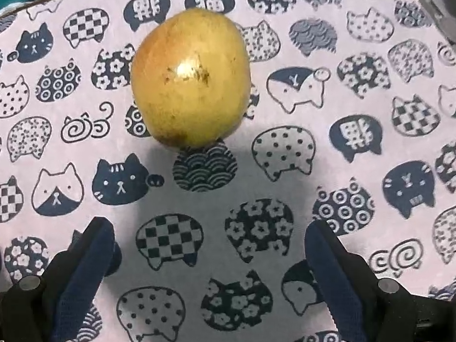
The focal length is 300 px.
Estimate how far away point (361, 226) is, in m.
0.163
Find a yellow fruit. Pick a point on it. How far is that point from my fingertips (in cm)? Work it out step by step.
Where the fingertips would meet: at (210, 229), depth ≈ 12.9 cm
Yellow fruit: at (190, 67), depth ≈ 14.6 cm
Forward = object depth − fingertip depth = 14.6 − 12.9 = 1.7 cm
Right of the fingertips ≈ -1.0 cm
Down from the fingertips ≈ -7.6 cm
Straight-line distance = √(forward² + right² + down²) = √(1.7² + (-1.0)² + (-7.6)²) = 7.9 cm
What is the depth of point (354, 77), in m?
0.199
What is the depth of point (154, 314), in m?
0.155
